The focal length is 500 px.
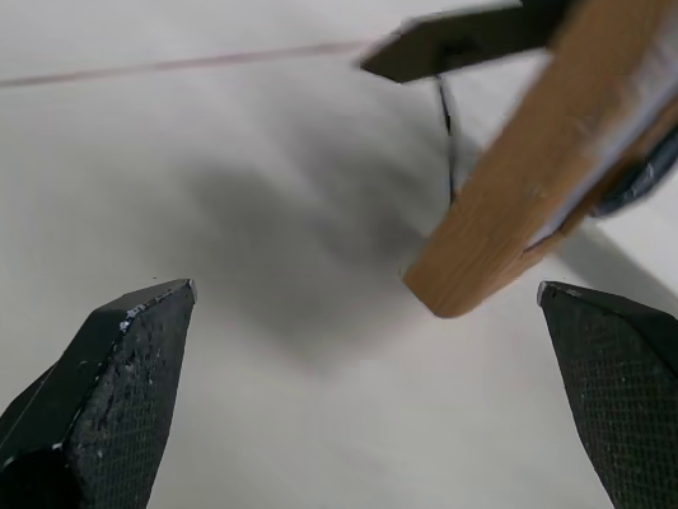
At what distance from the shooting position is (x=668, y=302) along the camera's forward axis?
0.34m

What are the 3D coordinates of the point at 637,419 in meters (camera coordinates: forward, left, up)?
(0.072, -0.043, -0.024)

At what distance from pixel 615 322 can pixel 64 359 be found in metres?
0.08

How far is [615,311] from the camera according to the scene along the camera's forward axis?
0.08 meters

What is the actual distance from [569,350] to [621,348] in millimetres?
17

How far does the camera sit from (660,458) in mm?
68

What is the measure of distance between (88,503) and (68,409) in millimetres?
12

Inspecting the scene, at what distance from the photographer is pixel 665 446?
67mm

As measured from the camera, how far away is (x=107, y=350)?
0.211 feet

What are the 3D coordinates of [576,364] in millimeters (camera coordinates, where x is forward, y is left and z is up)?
(90, -42, -20)

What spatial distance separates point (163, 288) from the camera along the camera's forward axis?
95 millimetres

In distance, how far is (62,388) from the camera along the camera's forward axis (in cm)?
6.0

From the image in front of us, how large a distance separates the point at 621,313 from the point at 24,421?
84 millimetres

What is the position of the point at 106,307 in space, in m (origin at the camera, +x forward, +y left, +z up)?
(0.079, 0.037, -0.009)

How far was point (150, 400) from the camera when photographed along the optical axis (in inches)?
2.99

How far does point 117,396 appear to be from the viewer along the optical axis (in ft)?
0.21
